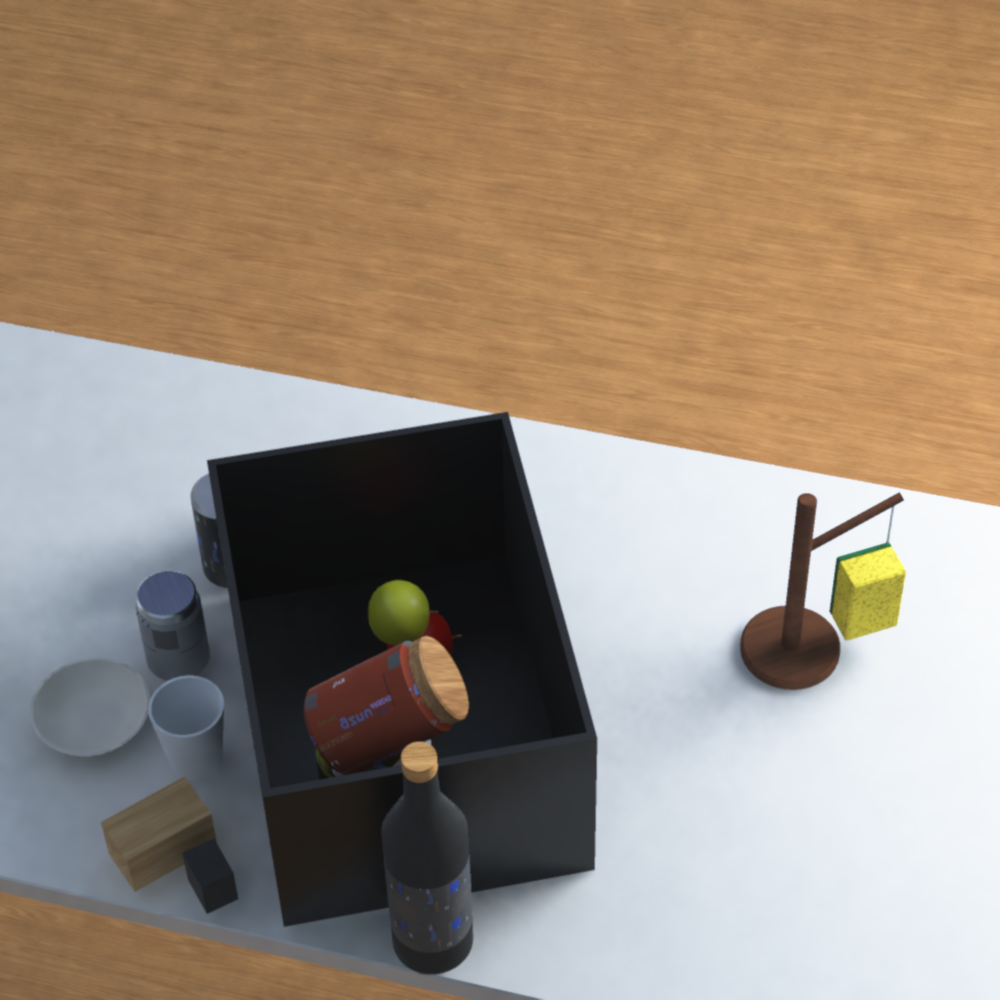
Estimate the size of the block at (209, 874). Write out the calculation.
Real span: about 6.2 cm
Endpoints: (196, 847), (225, 905)
Apparent span = sqrt((225 - 196)^2 + (905 - 847)^2) = 65 px
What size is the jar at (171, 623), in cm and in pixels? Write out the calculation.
Real span: about 11.1 cm
Endpoints: (162, 571), (181, 675)
Apparent span = sqrt((181 - 162)^2 + (675 - 571)^2) = 106 px
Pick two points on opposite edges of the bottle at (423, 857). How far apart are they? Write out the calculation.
Real span: about 7.5 cm
Endpoints: (384, 860), (468, 855)
Apparent span = sqrt((468 - 384)^2 + (860 - 855)^2) = 84 px
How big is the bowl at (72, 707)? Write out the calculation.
Real span: about 11.6 cm
Endpoints: (30, 707), (147, 707)
Apparent span = 147 - 30 = 117 px
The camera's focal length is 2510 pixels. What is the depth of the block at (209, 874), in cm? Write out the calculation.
Distance = focal length * real span / apparent span = 2510 * 6.2 / 65 = 239.4 cm
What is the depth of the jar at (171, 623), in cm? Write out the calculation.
Distance = focal length * real span / apparent span = 2510 * 11.1 / 106 = 262.8 cm
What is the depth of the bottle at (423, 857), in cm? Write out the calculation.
Distance = focal length * real span / apparent span = 2510 * 7.5 / 84 = 224.1 cm
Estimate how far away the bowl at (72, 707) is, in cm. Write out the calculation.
Distance = focal length * real span / apparent span = 2510 * 11.6 / 117 = 248.9 cm
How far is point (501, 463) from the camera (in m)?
2.52
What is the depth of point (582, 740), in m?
2.22
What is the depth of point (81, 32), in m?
4.45
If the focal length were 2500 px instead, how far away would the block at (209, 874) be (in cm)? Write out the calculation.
Distance = focal length * real span / apparent span = 2500 * 6.2 / 65 = 238.5 cm
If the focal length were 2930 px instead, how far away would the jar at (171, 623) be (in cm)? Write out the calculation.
Distance = focal length * real span / apparent span = 2930 * 11.1 / 106 = 306.8 cm
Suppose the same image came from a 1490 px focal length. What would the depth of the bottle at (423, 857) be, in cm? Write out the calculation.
Distance = focal length * real span / apparent span = 1490 * 7.5 / 84 = 133.0 cm
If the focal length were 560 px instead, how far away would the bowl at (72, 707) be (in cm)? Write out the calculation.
Distance = focal length * real span / apparent span = 560 * 11.6 / 117 = 55.5 cm
